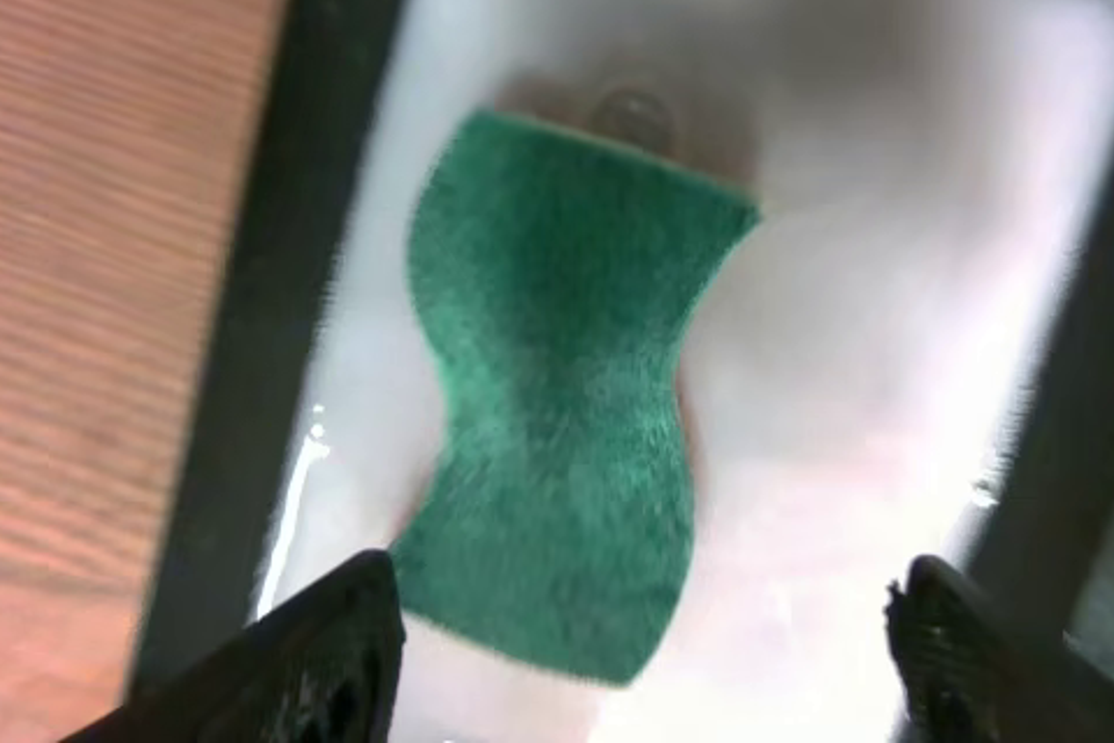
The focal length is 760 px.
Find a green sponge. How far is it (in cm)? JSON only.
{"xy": [574, 235], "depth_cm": 15.4}
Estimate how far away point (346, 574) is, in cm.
8.3
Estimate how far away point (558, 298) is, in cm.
15.5
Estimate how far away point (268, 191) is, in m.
0.150
